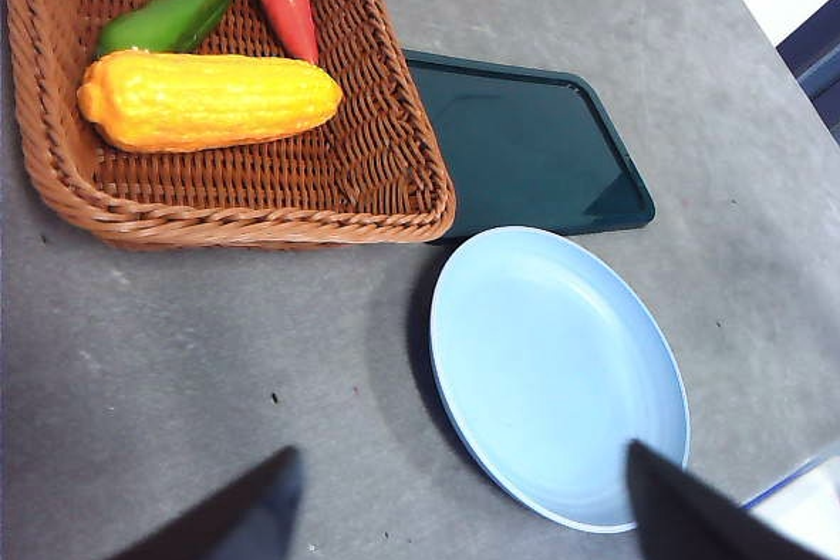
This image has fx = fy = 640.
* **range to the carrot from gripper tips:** 36.0 centimeters.
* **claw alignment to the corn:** 12.2 centimeters to the left / 5.4 centimeters up.
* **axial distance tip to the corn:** 21.7 centimeters.
